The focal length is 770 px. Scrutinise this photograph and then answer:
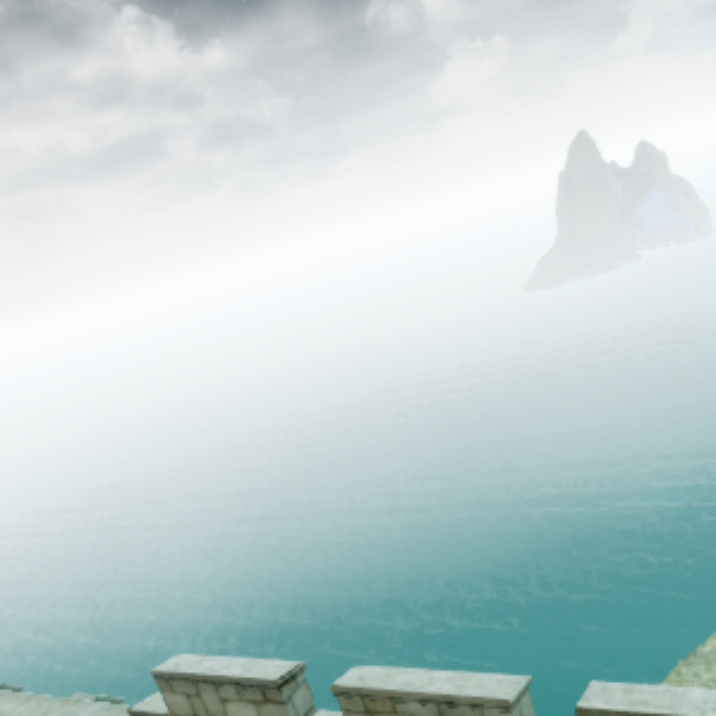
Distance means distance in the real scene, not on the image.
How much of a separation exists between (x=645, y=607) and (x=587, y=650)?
21.4 ft

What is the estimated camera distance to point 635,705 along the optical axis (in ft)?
23.3

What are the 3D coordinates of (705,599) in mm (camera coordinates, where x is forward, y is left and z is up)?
(60500, -28667, -20463)

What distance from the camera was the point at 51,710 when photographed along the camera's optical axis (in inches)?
512

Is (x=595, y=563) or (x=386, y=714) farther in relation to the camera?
(x=595, y=563)

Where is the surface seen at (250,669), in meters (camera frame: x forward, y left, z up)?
(9.93, 1.48, -4.35)

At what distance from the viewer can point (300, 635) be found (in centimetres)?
6708

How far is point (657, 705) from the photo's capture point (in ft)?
23.0

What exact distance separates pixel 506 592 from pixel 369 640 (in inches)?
501

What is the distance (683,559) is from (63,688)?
60.4 metres

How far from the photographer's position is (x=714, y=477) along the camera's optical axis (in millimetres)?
74328

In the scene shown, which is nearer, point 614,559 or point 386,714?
point 386,714

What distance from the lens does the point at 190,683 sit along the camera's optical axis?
10214mm

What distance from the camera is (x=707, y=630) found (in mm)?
57959

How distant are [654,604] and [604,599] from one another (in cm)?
415

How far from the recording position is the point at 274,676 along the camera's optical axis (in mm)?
9511

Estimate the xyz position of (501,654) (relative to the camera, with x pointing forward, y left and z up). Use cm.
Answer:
(5806, -1154, -2425)

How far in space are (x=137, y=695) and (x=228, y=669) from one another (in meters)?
65.8

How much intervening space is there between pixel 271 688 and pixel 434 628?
180 feet

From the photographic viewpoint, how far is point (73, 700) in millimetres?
13137
